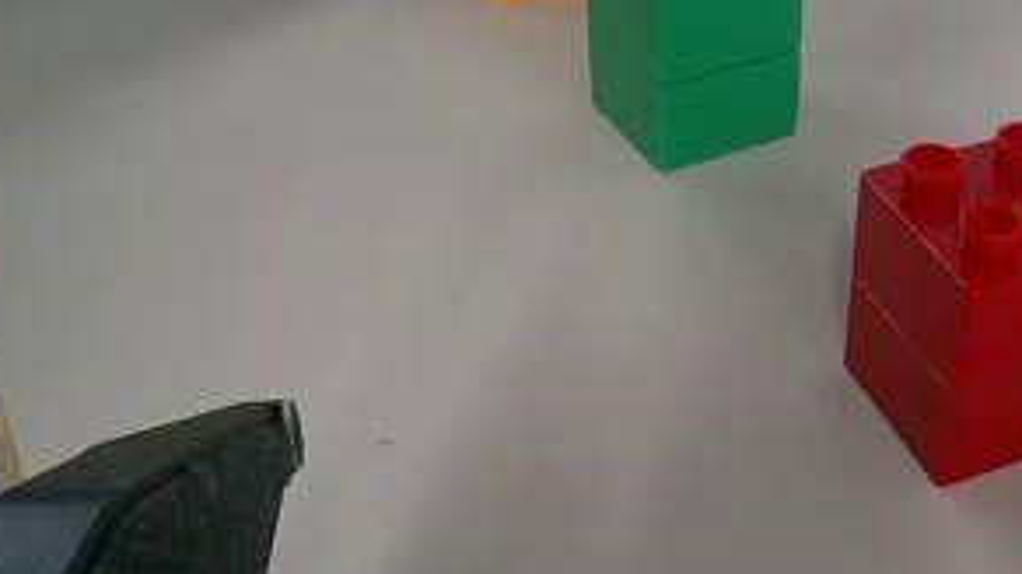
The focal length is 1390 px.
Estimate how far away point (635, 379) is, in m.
0.219
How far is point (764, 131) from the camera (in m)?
0.271
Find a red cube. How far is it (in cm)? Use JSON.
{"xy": [999, 260], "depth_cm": 17.9}
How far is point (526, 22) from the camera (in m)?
0.312
